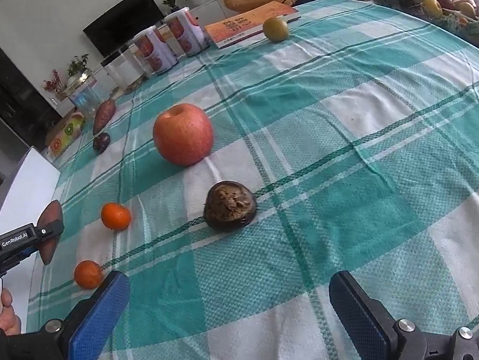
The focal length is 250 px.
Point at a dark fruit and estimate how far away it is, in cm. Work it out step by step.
Location: (229, 206)
Edges: (205, 202), (255, 211)
Size in pixels = sqrt((255 - 205)**2 + (211 - 202)**2) = 51 px
Real size ~ 4.0 cm
Distance = focal length * real size / size in pixels = 250 * 4.0 / 51 = 19.6 cm
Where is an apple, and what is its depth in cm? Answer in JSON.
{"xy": [183, 131], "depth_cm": 23.6}
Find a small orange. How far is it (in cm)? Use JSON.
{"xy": [114, 215], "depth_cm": 24.2}
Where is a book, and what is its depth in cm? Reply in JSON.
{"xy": [236, 28], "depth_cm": 44.9}
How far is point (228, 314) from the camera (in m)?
0.161
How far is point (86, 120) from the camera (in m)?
0.611
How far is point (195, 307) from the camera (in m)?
0.174
